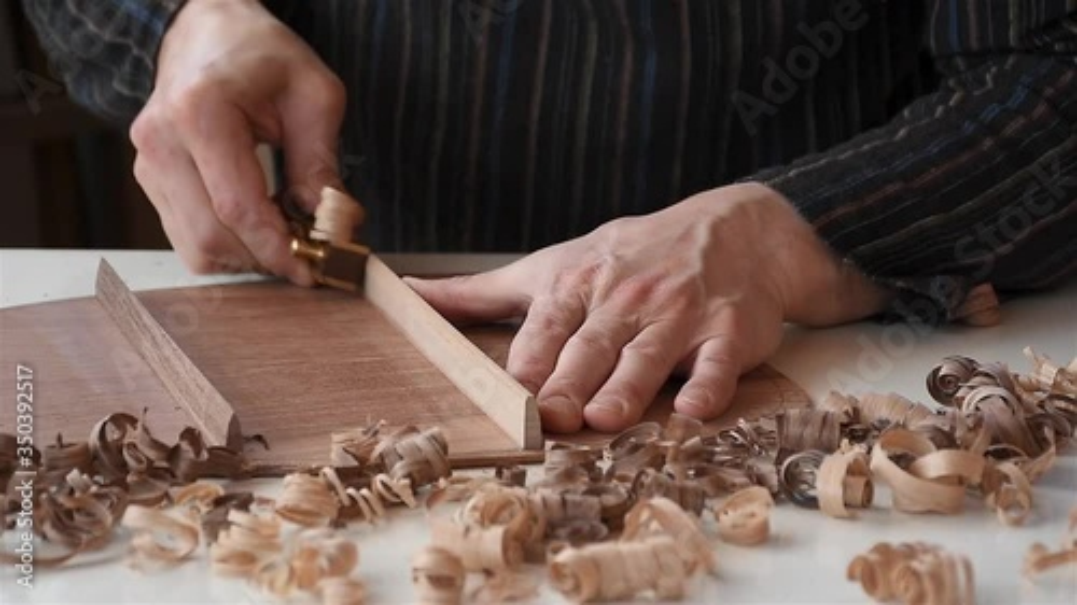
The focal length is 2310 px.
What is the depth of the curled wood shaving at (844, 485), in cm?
68.4
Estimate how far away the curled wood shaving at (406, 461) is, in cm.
69.6
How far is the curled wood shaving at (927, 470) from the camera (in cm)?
68.4
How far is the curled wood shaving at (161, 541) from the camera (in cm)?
65.2
